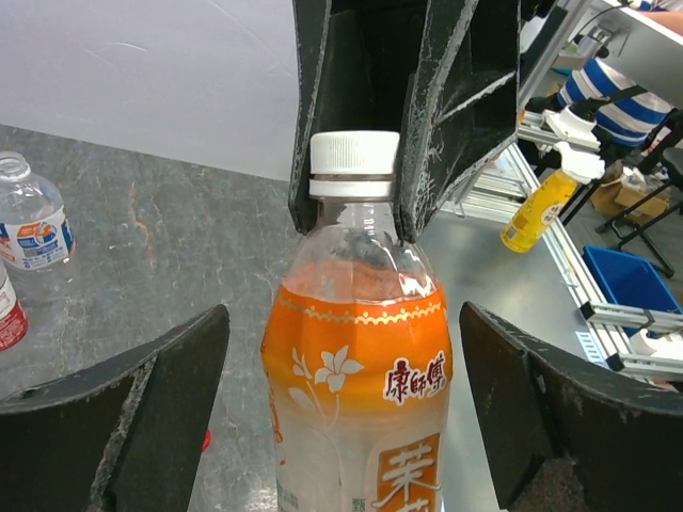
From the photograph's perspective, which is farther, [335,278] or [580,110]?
[580,110]

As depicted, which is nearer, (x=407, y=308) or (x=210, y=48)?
(x=407, y=308)

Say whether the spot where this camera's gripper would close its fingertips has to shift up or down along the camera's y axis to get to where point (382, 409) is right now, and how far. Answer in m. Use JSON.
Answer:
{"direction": "down", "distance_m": 0.022}

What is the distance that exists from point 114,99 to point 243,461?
635 millimetres

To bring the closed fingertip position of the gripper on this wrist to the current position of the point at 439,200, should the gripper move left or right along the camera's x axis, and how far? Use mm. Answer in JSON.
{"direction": "right", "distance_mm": 31}

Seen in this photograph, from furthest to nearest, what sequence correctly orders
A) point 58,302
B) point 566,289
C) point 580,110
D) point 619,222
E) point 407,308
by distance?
point 619,222 → point 580,110 → point 566,289 → point 58,302 → point 407,308

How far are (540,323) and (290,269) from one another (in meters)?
0.73

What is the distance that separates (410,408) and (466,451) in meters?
0.50

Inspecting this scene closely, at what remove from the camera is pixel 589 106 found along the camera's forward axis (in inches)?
51.71

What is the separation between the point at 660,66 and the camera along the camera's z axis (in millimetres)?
880

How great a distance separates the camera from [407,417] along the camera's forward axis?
115 mm

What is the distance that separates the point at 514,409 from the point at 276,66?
2.360ft

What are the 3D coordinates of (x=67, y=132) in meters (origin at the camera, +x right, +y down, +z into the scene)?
(-0.510, -0.228, 0.753)

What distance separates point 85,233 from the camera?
599mm

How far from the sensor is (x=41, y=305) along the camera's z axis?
51.0 centimetres

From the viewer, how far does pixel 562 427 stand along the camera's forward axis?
0.08m

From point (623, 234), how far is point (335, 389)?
10.428ft

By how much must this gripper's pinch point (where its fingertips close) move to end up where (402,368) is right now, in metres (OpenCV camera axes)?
(0.016, 0.011, -0.038)

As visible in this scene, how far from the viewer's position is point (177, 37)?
0.66 m

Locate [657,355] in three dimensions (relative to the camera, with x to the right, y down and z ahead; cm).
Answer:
(58.0, 18.4, 77.2)

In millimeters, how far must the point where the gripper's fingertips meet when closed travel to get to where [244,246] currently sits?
548

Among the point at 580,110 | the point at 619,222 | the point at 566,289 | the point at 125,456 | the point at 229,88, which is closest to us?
the point at 125,456

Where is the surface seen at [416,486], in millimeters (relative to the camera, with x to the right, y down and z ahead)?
(21, 71, 128)

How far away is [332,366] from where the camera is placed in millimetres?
111

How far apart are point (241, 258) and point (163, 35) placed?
0.38 metres

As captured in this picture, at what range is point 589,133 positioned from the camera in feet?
4.31
